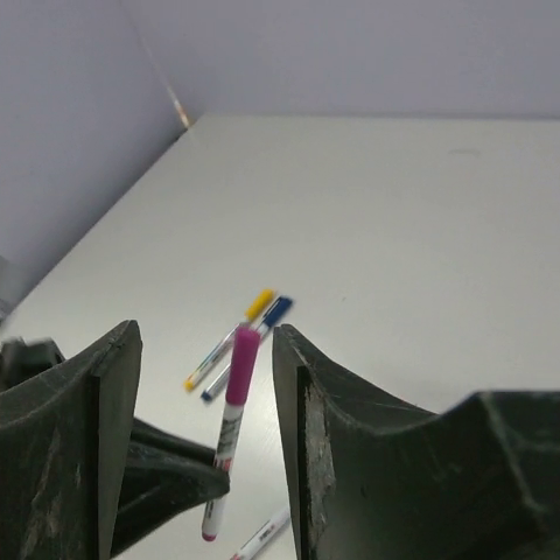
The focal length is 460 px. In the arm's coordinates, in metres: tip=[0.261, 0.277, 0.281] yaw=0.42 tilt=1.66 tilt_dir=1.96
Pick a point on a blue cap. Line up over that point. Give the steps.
Blue cap: pixel (279, 308)
Going straight down, the gripper lands at: (366, 547)
Offset right in the picture ~ -0.042 m
Offset up in the picture ~ 0.231 m
Picture right, in the arm's axes = (cos(yaw), sin(yaw)) = (cos(0.42), sin(0.42)) = (0.913, 0.408)
Picture up, in the arm's axes = (-sin(yaw), cos(yaw)) = (-0.408, 0.913)
Move = offset right * picture right + offset up * picture up = -0.042 * (0.913, 0.408) + 0.231 * (-0.408, 0.913) = (-0.133, 0.194) m
New position = tip + move = (0.261, 0.277) + (-0.133, 0.194) = (0.128, 0.471) m
Distance to move = sqrt((-0.133)**2 + 0.194**2) = 0.235 m
Already lined up (within 0.02 m)? 0.235 >= 0.02, so no
